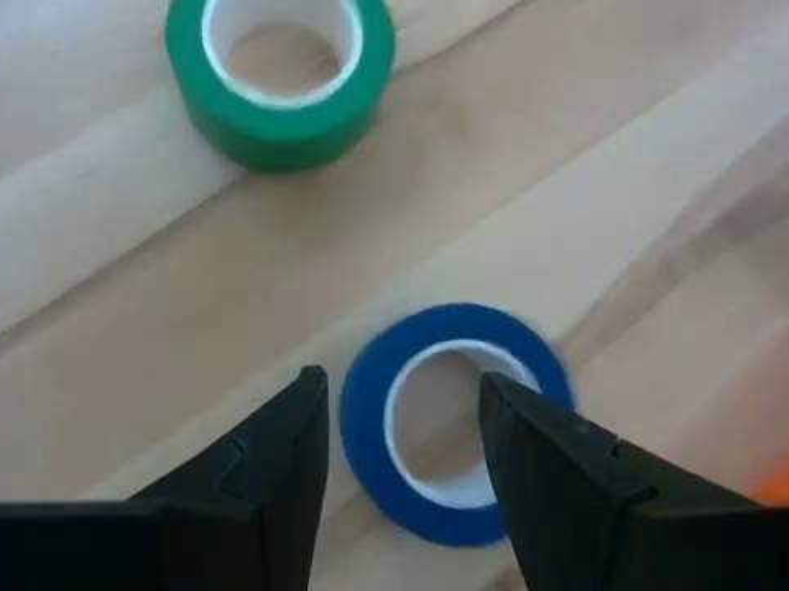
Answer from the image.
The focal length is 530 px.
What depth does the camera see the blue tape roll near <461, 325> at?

about 16.2 cm

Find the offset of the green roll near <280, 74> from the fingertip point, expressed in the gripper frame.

left 3.8 cm, then up 6.7 cm, then forward 10.9 cm

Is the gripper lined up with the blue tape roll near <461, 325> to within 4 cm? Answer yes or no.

yes

